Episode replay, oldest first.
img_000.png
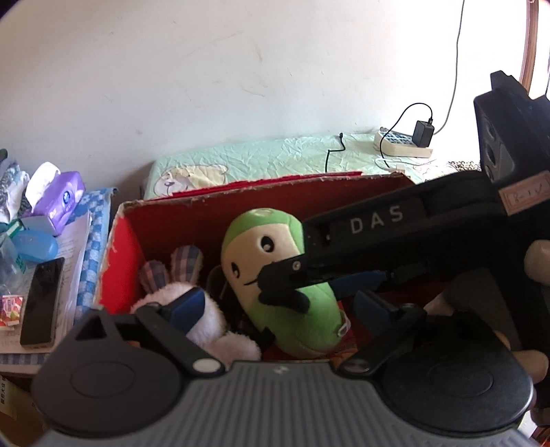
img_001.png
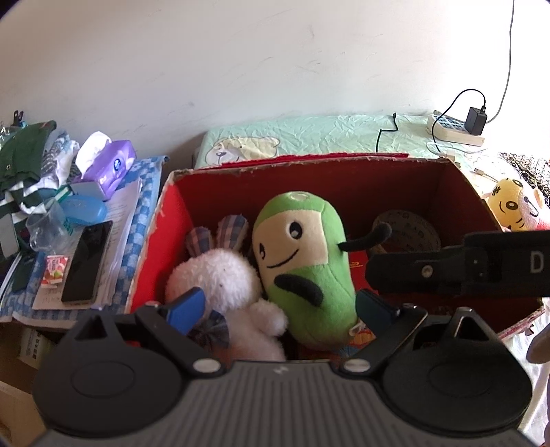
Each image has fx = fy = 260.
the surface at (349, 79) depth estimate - 21 in
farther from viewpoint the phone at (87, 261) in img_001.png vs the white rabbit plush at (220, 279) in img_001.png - the phone
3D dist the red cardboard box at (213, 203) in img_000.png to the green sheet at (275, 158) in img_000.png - 14 in
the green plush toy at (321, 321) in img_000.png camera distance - 6 in
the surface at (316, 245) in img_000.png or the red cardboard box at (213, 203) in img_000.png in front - the surface at (316, 245) in img_000.png
